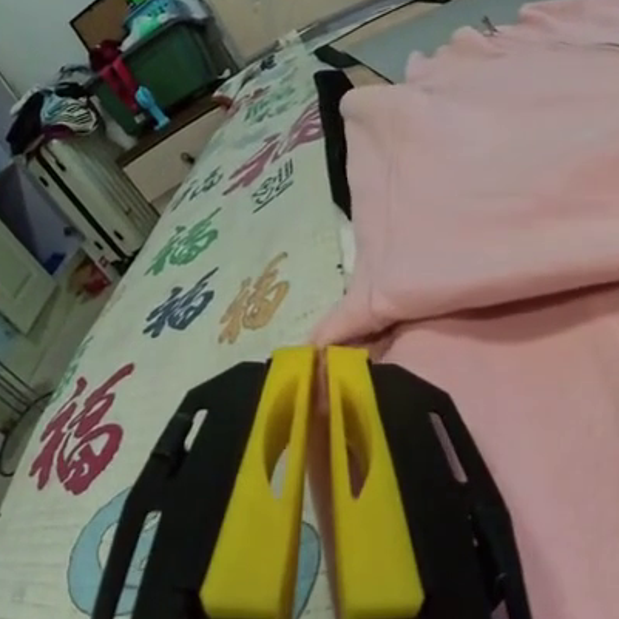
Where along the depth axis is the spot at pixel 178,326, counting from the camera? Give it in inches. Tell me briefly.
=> The spot at pixel 178,326 sits about 15.4 inches away.
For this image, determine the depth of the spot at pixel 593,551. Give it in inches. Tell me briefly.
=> 4.2 inches or so.
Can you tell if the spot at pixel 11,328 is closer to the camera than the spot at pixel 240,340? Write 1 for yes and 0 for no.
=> 0
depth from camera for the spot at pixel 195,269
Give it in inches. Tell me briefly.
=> About 19.1 inches.
